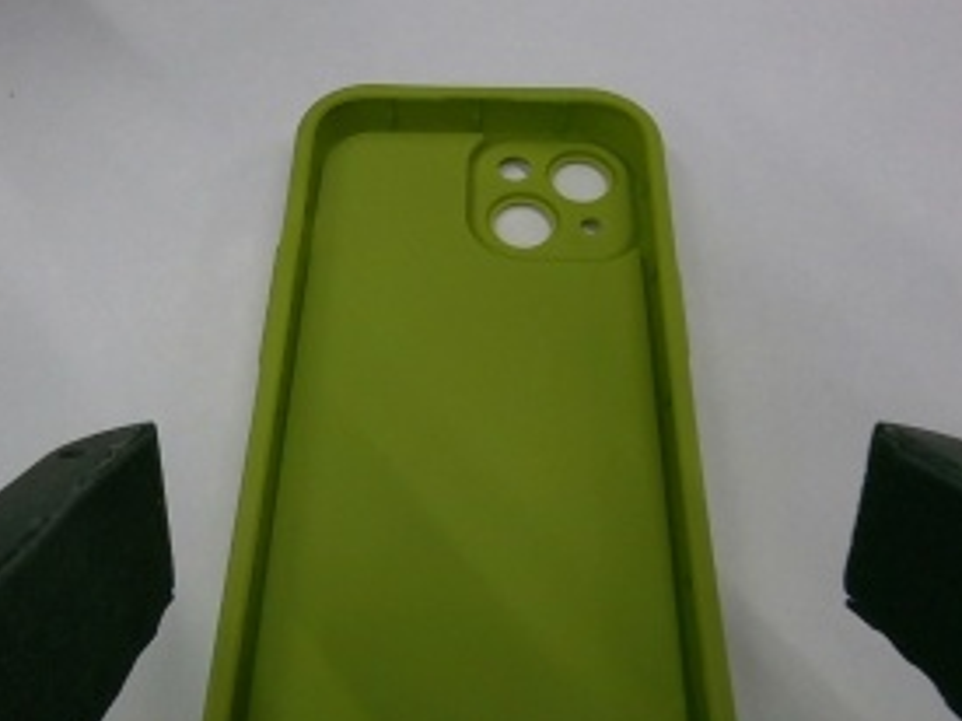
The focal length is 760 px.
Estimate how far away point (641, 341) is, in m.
0.146
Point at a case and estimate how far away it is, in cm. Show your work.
Pixel: (470, 512)
Edge pixels: (250, 455), (697, 455)
Size in pixels = 697 − 250 = 447 px
Real size ≈ 7.6 cm
Depth = focal length × real size ÷ size in pixels = 760 × 7.6 ÷ 447 = 12.9 cm
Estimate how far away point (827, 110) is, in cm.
17.6
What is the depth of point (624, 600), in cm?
12.4
